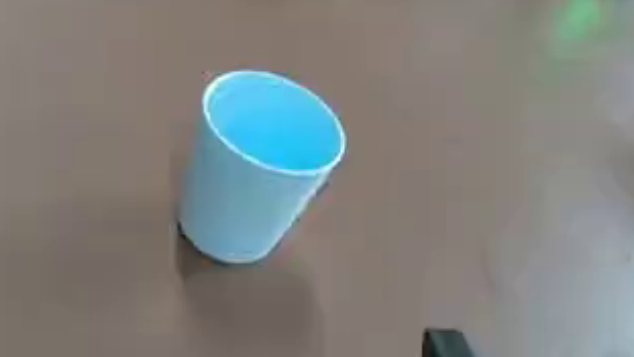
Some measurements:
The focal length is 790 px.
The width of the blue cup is seven centimetres.
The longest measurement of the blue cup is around ten centimetres.
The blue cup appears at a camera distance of thirty-seven centimetres.
